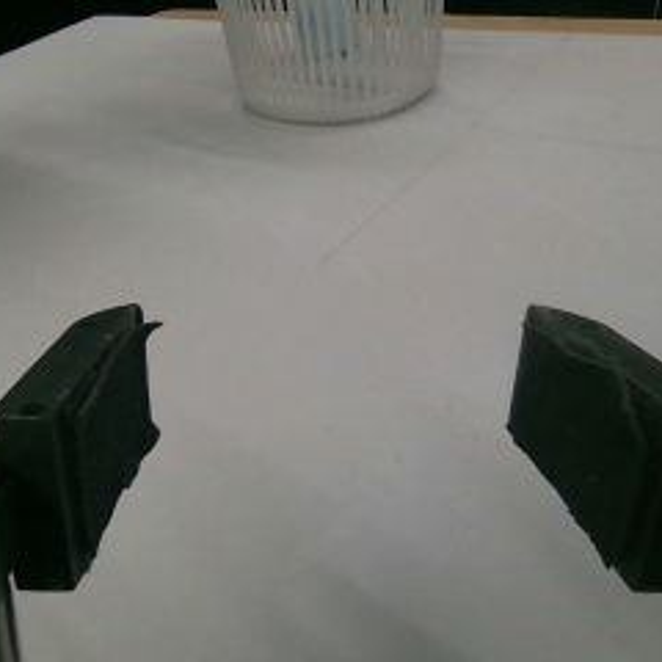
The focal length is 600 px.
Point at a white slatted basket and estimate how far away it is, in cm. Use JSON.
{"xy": [335, 59], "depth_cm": 30.2}
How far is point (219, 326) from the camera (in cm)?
21.6
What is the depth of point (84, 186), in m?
0.325
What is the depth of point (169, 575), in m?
0.147
